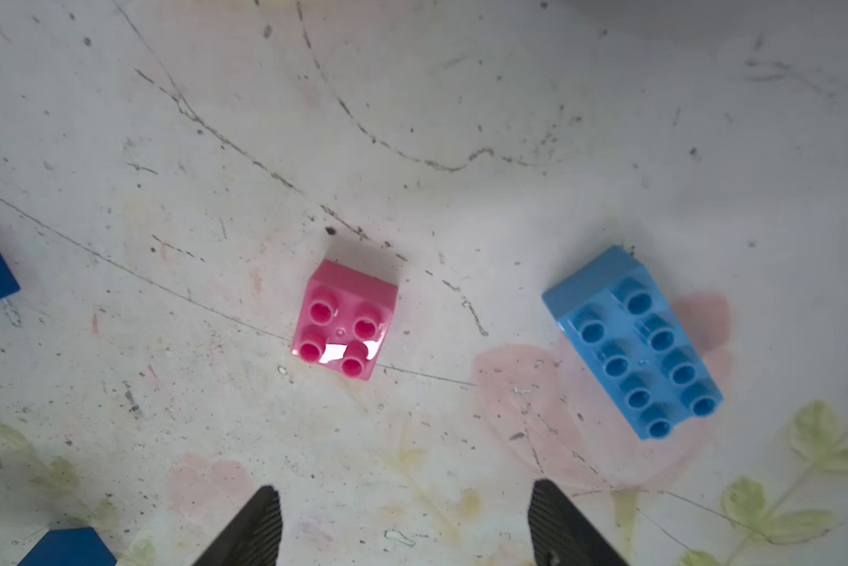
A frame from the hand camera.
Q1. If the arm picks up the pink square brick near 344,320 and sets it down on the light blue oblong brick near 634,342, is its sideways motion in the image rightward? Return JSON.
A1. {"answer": "yes"}

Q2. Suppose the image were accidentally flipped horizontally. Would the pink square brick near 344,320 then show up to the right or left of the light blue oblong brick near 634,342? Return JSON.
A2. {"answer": "right"}

